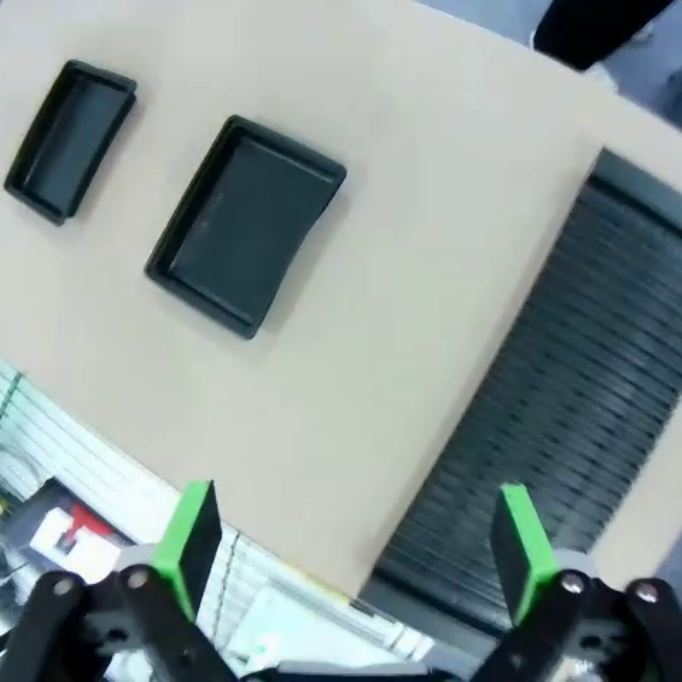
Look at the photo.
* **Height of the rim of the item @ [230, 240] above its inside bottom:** 3.0 cm
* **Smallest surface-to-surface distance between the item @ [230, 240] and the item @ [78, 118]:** 12.8 cm
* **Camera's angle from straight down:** 12°
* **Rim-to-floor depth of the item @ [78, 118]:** 2.5 cm
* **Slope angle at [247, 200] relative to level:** 1°
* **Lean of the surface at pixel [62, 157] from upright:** 89°
